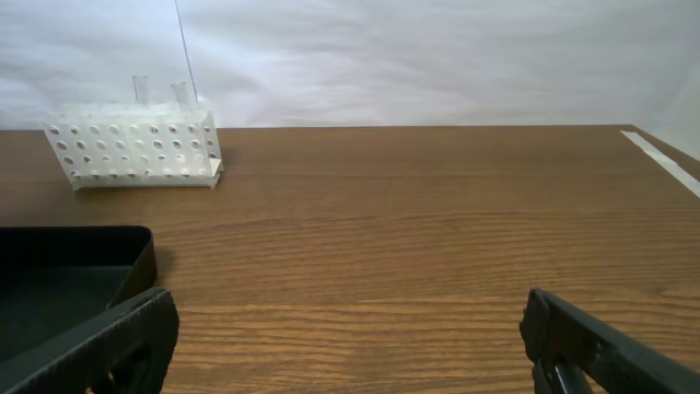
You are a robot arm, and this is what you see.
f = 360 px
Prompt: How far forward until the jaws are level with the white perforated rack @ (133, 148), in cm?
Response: 30.2

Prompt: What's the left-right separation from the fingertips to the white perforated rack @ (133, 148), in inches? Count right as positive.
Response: -10.9

